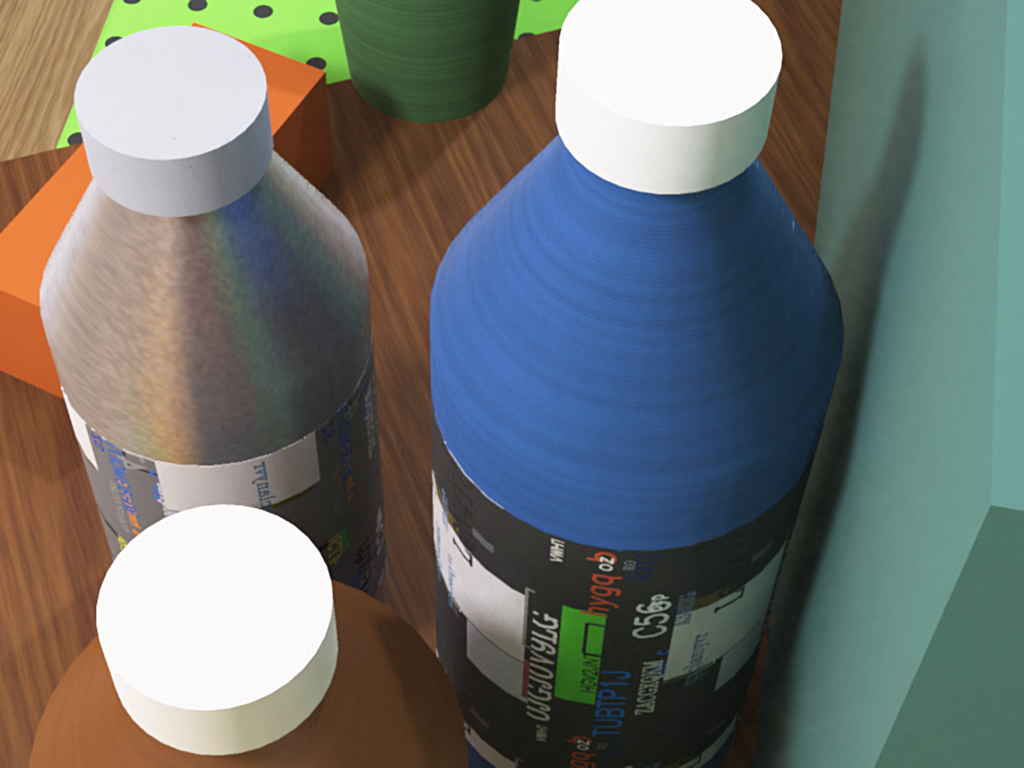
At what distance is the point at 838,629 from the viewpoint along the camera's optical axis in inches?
10.26

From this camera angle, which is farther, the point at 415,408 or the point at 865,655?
the point at 415,408

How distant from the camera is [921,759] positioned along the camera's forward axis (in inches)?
7.78

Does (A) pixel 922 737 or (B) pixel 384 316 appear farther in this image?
(B) pixel 384 316

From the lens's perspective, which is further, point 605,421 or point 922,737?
point 605,421

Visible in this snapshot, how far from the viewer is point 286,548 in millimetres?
232

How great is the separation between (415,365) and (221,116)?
171 mm

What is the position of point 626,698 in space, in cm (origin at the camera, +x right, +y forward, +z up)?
(2.1, 32.1, -5.7)

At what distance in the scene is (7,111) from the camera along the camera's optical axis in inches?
60.93

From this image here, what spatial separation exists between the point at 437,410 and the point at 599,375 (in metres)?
0.041

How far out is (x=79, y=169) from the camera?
42.9 cm

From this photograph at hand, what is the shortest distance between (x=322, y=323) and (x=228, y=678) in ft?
0.314

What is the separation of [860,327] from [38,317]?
198 mm

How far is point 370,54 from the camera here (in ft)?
1.559

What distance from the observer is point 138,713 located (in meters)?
0.226

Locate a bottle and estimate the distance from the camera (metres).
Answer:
(627, 402), 0.259 metres

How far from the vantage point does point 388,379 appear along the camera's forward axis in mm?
438

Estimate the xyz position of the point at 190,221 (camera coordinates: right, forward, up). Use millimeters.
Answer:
(-52, 284, 26)
